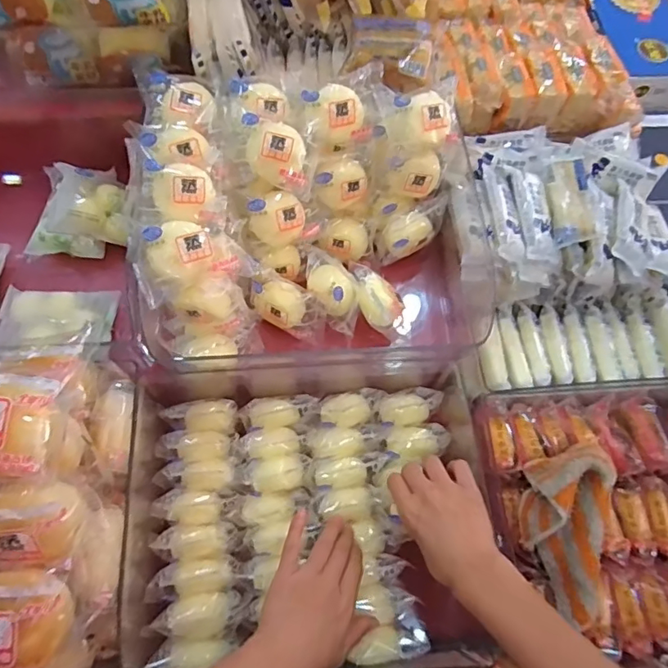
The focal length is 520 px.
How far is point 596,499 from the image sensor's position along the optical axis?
463 millimetres

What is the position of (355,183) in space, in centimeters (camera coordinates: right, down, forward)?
(2.4, -16.8, 57.0)

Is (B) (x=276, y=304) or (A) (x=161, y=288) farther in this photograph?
(B) (x=276, y=304)

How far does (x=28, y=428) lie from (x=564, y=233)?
0.56m

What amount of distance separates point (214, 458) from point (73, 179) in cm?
36.2

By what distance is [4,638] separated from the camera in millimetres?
375

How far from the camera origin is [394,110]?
53.4 centimetres

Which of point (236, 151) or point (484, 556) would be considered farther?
point (236, 151)

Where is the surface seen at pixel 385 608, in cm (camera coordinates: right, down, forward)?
(5.1, 27.3, 53.0)

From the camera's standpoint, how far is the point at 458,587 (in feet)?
1.43

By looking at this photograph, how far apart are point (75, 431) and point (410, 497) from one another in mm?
299

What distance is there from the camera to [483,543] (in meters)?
0.45

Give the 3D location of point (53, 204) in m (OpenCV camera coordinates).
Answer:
(-0.330, -0.153, 0.591)

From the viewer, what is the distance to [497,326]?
63.1 cm

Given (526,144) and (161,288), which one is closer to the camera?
(161,288)

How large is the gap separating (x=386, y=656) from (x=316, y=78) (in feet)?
2.10

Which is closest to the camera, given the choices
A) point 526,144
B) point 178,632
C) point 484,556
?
point 484,556

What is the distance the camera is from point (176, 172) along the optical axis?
46.4 cm

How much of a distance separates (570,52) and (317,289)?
1.454 feet

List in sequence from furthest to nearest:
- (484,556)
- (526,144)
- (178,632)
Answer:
(526,144), (178,632), (484,556)

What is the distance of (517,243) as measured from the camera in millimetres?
570

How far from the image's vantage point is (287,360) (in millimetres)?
589

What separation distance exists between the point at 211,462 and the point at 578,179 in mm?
522
